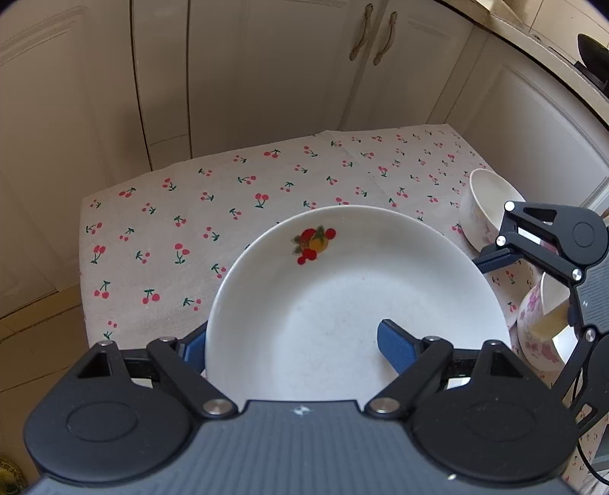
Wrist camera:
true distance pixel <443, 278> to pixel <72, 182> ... 22.8 inches
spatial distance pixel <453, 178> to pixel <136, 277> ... 14.9 inches
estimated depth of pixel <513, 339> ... 8.5 inches
